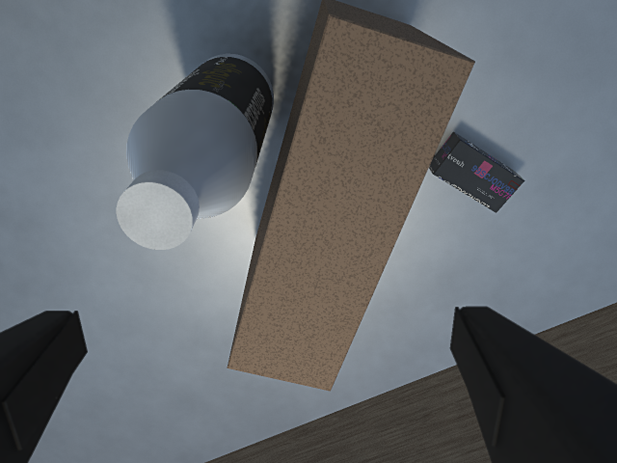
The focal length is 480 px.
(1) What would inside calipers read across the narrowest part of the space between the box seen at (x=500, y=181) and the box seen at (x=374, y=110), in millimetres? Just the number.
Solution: 54
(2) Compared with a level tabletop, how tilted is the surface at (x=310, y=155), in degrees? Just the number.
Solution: 0
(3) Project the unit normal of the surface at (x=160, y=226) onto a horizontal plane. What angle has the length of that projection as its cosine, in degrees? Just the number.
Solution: 90
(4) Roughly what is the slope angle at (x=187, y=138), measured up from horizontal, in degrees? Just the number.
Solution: 65
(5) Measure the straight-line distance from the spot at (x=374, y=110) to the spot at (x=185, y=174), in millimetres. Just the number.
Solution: 88
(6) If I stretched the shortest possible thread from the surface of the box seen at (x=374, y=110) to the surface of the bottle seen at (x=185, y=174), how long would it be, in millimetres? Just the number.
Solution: 14
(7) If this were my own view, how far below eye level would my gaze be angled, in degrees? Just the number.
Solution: 62
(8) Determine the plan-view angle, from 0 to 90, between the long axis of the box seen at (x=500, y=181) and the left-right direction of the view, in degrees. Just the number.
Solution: 31
